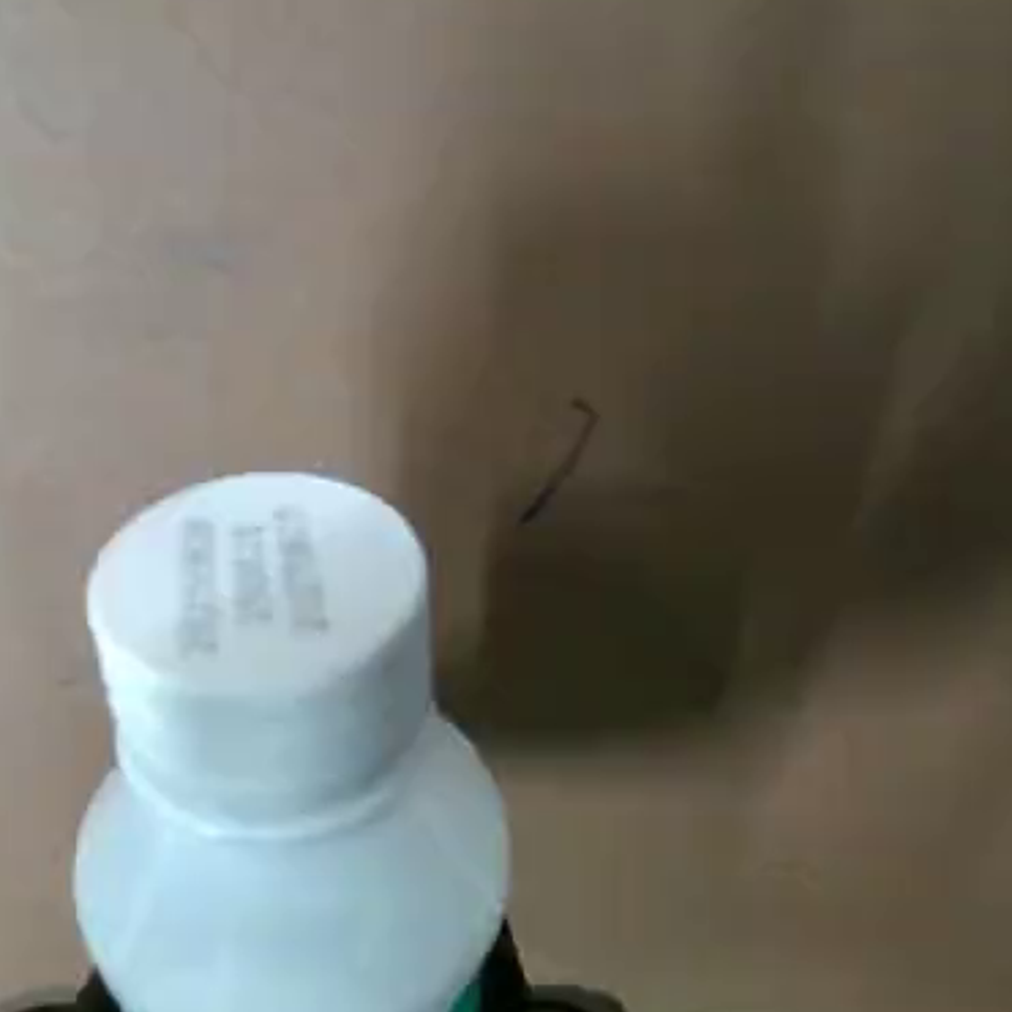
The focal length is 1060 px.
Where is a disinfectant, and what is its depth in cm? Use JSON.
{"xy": [293, 868], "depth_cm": 9.2}
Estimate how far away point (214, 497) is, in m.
0.098
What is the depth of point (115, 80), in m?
0.109
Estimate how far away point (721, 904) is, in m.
0.198
